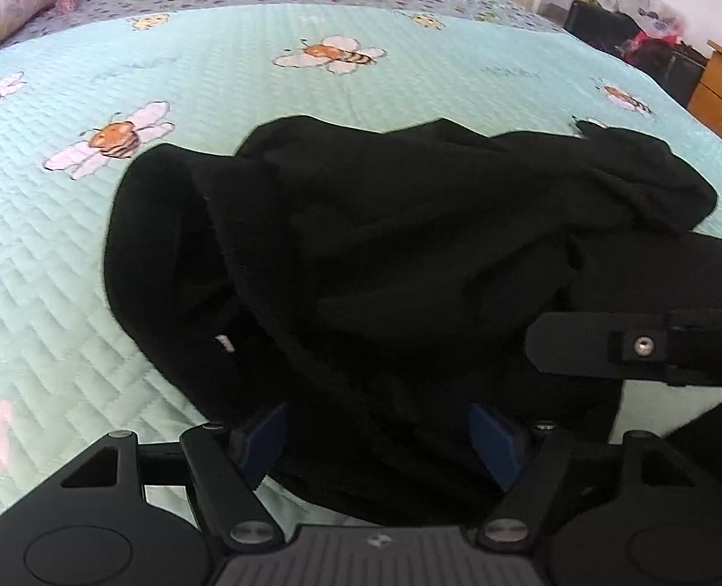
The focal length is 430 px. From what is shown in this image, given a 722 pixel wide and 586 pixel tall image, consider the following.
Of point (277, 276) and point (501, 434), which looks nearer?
point (501, 434)

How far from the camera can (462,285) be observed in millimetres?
168

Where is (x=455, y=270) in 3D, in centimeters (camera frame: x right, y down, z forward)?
(3.8, -0.9, 17.1)

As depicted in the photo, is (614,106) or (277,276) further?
(614,106)

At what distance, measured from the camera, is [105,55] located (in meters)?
0.506

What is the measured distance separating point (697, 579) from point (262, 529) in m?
0.069

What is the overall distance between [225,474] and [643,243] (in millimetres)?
353

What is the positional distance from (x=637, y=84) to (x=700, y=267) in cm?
71.1

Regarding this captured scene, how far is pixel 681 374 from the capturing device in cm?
8.3

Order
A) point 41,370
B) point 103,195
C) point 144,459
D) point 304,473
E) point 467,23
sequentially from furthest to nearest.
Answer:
point 467,23 > point 103,195 > point 41,370 > point 304,473 > point 144,459

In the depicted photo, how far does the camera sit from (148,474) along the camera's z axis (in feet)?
0.278

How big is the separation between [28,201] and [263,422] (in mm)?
316

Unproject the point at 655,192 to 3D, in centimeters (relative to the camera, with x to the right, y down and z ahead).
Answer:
(27.9, -9.8, 33.2)

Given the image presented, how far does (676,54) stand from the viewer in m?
1.033

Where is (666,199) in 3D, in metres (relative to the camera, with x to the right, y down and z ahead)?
(0.294, -0.093, 0.333)

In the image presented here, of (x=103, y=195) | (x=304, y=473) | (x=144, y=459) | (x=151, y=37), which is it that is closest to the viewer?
(x=144, y=459)

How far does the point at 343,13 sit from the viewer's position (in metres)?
0.720

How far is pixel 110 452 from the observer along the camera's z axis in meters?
0.083

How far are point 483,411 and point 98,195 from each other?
0.310m

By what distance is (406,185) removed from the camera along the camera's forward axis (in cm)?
17.4

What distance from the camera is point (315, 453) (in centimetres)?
14.7

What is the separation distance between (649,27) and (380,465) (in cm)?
230.6

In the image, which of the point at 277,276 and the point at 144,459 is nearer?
the point at 144,459
